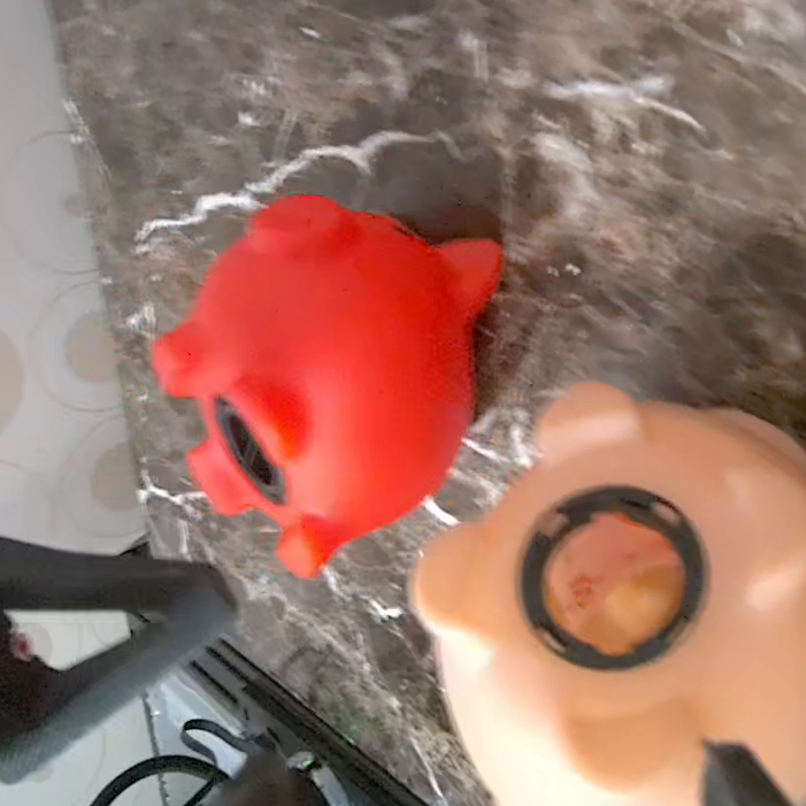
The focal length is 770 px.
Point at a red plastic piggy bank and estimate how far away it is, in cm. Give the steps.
Pixel: (319, 348)
Edge pixels: (154, 346), (465, 426)
Size in the image = √((465 − 154)² + (426 − 346)²) = 321 px
Real size ≈ 11.2 cm
Depth = focal length × real size / size in the image = 770 × 11.2 / 321 = 26.9 cm
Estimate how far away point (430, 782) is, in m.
0.43
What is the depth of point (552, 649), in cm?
17.4
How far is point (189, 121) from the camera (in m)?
0.43
